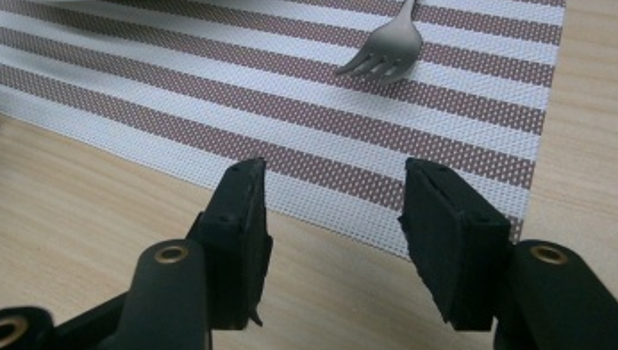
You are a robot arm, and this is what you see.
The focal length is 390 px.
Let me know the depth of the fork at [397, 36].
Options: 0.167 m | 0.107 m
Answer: 0.167 m
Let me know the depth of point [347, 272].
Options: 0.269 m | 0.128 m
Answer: 0.128 m
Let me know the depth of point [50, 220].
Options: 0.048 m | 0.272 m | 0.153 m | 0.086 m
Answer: 0.153 m
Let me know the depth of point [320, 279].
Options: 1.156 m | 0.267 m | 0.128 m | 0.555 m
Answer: 0.128 m
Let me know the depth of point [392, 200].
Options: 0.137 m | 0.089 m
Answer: 0.137 m
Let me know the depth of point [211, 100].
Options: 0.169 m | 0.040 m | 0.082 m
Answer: 0.169 m
